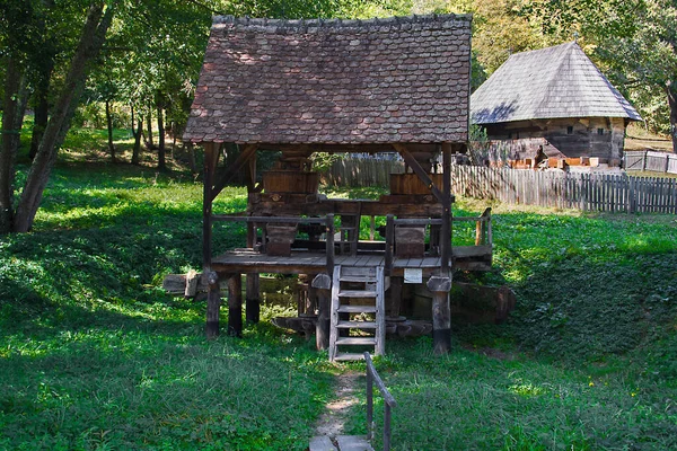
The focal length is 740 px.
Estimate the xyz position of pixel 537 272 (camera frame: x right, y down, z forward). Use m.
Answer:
(4.59, 1.08, 17.02)

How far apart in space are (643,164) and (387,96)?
3740 cm

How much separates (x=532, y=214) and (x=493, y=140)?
501 inches

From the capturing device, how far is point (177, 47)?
1992cm

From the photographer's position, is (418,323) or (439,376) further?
(418,323)

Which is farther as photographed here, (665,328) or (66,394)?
(665,328)

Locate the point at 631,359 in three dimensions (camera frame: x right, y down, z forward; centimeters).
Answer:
(507, 232, 1279)

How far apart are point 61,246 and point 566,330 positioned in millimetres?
11481

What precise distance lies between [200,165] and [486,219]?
26.4 m

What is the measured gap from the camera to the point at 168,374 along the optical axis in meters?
9.91

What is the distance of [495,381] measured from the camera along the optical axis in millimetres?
10875

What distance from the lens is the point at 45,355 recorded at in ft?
36.1

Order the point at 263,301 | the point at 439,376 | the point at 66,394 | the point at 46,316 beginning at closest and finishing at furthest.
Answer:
the point at 66,394
the point at 439,376
the point at 46,316
the point at 263,301

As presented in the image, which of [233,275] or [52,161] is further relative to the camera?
[52,161]

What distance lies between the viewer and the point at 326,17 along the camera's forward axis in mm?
20562

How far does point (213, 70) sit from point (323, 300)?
16.2 feet

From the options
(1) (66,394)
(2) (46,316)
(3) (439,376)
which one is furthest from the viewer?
(2) (46,316)

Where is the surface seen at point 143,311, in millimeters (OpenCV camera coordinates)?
(-4193, 1859, 15906)

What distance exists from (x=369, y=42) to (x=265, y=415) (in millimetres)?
8482

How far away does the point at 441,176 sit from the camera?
1430 cm

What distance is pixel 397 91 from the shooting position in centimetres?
1392

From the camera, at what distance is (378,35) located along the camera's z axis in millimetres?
14789

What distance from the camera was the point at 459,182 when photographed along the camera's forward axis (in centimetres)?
3350
